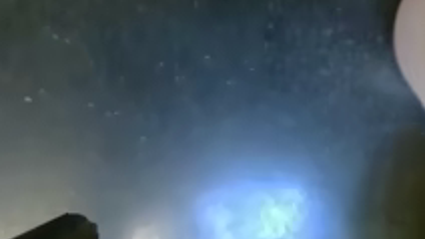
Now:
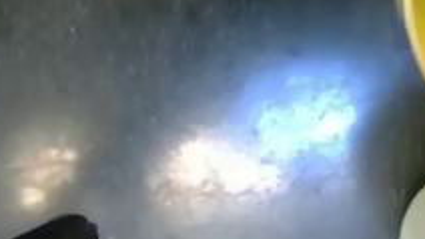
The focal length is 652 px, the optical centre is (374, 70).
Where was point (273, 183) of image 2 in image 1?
out of view
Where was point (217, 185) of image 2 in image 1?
out of view
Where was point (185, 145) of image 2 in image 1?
out of view
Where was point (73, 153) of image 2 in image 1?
out of view
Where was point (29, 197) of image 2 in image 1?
out of view
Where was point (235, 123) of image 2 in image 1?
out of view
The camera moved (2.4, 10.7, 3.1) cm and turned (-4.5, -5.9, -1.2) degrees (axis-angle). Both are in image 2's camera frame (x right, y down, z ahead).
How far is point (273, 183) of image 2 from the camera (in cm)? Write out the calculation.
Match in image 1: out of view, so can't triangulate
Depth by eye ≈ 22.2 cm
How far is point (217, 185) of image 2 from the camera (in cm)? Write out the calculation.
Match in image 1: out of view, so can't triangulate
Depth by eye ≈ 21.8 cm
